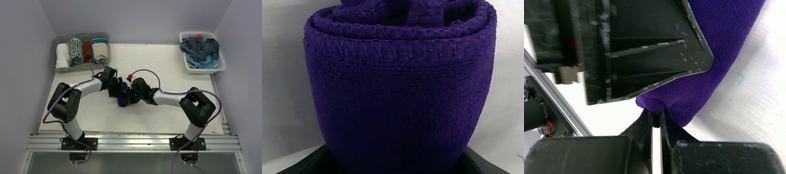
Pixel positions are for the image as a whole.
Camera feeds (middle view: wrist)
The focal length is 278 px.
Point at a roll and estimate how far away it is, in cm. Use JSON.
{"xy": [398, 103], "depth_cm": 8.6}
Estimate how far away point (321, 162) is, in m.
0.116
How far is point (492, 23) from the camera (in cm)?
8.8
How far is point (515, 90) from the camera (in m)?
0.225
